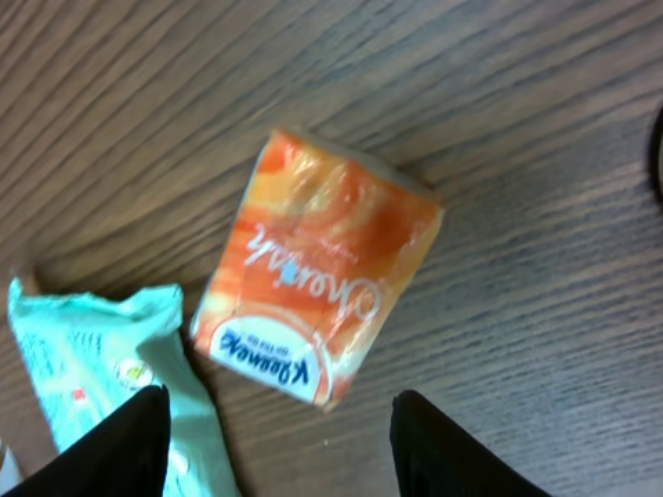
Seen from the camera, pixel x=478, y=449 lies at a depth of 70mm.
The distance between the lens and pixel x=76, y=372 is 154mm.
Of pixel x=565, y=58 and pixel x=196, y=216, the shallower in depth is pixel x=565, y=58.
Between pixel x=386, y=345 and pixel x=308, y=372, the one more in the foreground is pixel x=308, y=372.
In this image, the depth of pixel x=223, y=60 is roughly 144mm.
